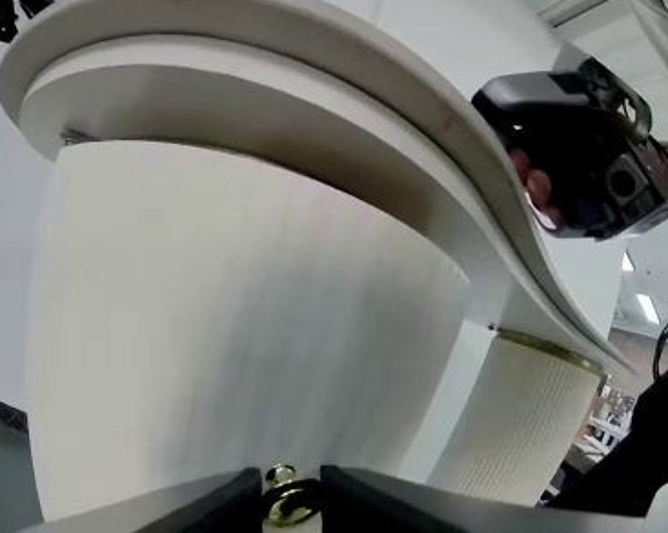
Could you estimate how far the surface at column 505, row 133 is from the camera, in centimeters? 17.4
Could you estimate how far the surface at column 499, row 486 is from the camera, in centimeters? 47.0
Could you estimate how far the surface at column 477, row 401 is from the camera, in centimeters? 61.3
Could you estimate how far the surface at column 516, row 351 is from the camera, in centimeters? 59.7
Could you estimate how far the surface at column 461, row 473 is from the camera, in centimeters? 54.3
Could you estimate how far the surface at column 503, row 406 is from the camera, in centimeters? 56.0
